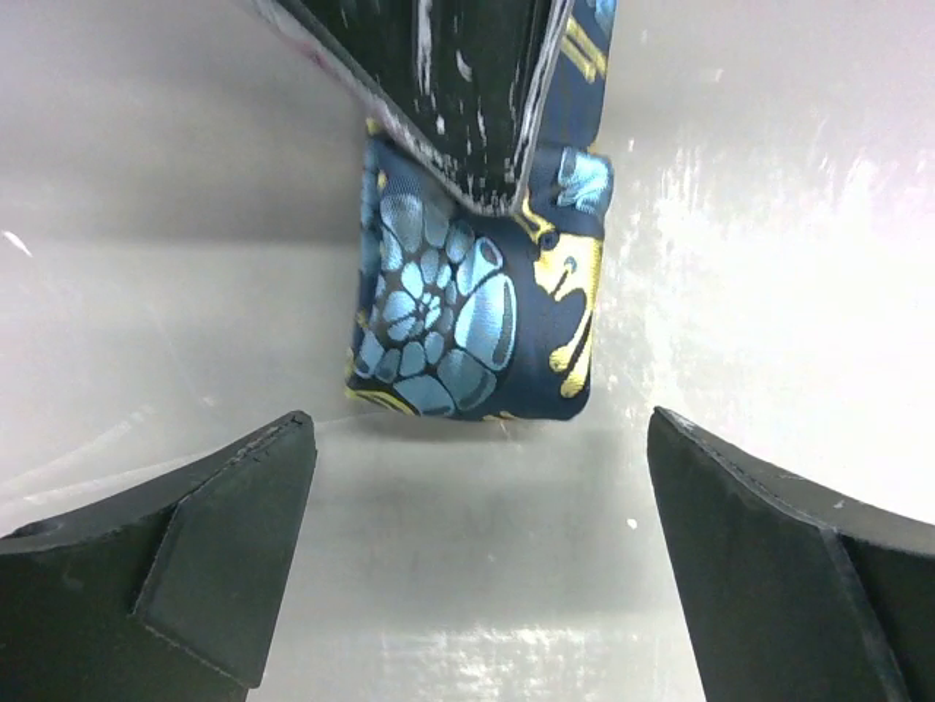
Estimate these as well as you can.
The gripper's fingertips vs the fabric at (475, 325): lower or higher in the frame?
lower
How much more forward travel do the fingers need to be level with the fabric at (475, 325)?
about 1.2 cm
